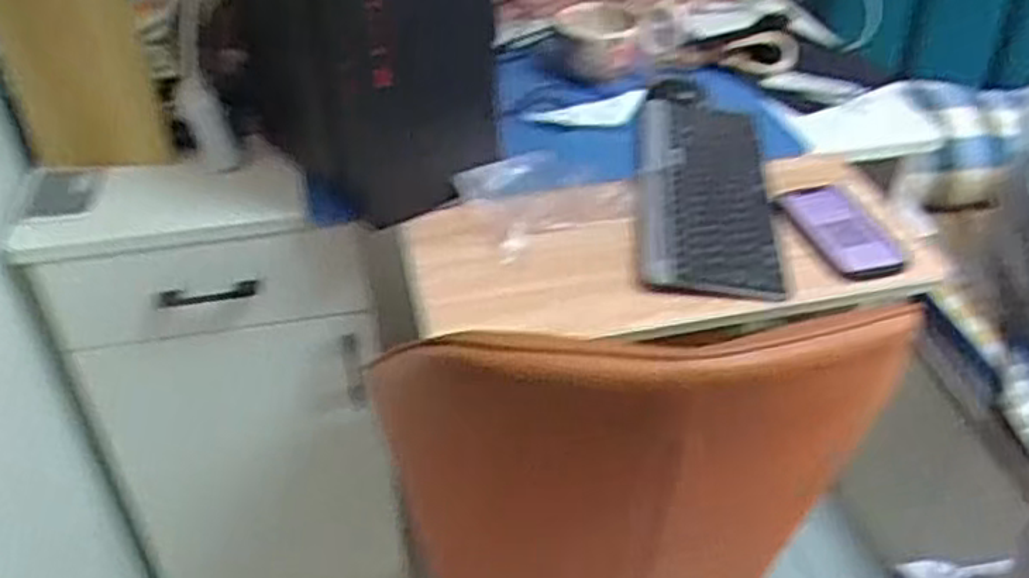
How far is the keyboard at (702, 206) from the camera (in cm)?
97.6
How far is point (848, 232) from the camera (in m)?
0.903
